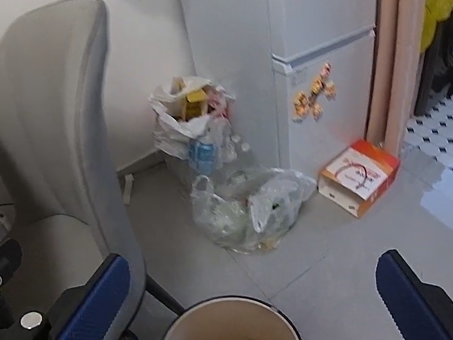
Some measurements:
1. Would you say the plastic bag near x=250, y=209 is wider than 27 inches?
No.
2. Could you work out the distance between the orange-white box near x=362, y=173 and the plastic bag near x=250, y=209?
About 17.9 inches.
